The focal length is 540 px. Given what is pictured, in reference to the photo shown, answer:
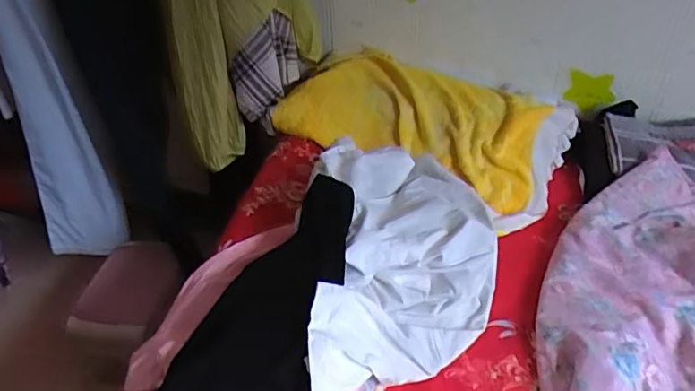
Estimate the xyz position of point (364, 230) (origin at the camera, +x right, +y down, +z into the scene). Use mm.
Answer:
(25, 49, 760)

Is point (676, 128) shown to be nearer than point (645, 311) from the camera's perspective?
No

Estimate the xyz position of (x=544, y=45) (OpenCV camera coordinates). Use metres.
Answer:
(0.392, -0.299, 1.069)

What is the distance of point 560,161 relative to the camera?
1052 mm

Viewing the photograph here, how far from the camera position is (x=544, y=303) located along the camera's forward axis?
0.795 m

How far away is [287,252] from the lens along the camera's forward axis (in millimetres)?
786

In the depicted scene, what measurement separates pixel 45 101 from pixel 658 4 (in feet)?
3.953

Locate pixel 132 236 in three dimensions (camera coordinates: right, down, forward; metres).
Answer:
(-0.549, 0.104, 1.370)

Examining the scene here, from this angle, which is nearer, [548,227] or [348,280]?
[348,280]

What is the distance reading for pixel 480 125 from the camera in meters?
0.998

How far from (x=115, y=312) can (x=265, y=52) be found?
30.47 inches

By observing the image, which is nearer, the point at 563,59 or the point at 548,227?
the point at 548,227

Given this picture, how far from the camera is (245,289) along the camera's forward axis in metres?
0.738

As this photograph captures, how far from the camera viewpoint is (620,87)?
3.656 feet

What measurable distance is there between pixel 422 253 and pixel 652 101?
2.293 ft

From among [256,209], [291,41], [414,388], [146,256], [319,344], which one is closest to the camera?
[319,344]

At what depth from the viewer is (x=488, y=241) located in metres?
0.799

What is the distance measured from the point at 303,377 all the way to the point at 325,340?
4.8 centimetres

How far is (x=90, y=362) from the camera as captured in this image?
122.3 cm

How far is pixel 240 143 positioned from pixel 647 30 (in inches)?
33.01

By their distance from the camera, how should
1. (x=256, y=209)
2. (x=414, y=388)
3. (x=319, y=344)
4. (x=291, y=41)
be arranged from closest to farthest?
1. (x=319, y=344)
2. (x=414, y=388)
3. (x=256, y=209)
4. (x=291, y=41)

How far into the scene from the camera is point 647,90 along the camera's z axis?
43.53 inches

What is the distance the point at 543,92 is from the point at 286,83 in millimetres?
538
